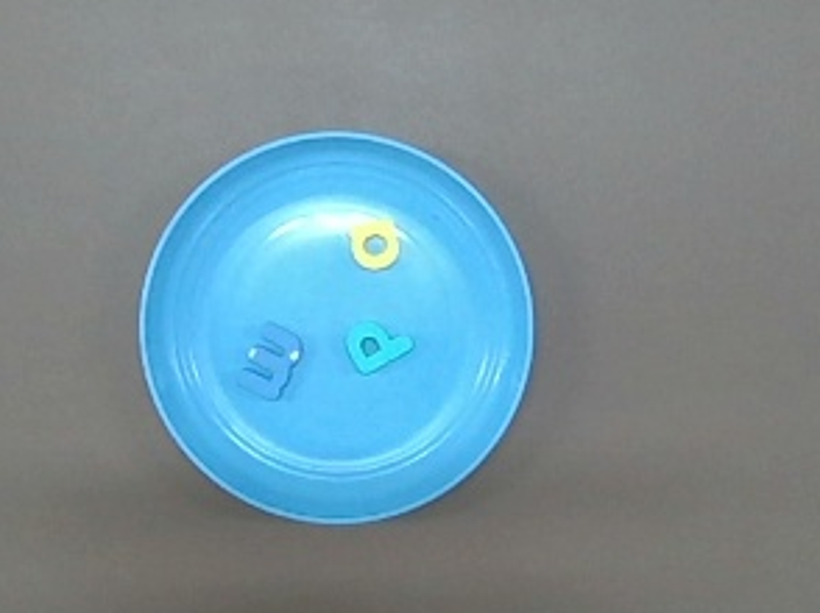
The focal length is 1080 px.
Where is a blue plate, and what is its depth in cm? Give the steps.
Position in the image: (338, 307)
Edge pixels: (143, 328), (531, 328)
Span in pixels = 531 - 143 = 388 px
Real span ≈ 19.4 cm
Distance from the camera = focal length * real span / span in pixels = 1080 * 19.4 / 388 = 54.0 cm
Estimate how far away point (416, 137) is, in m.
0.56
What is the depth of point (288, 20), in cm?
55.0
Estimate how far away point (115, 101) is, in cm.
55.4
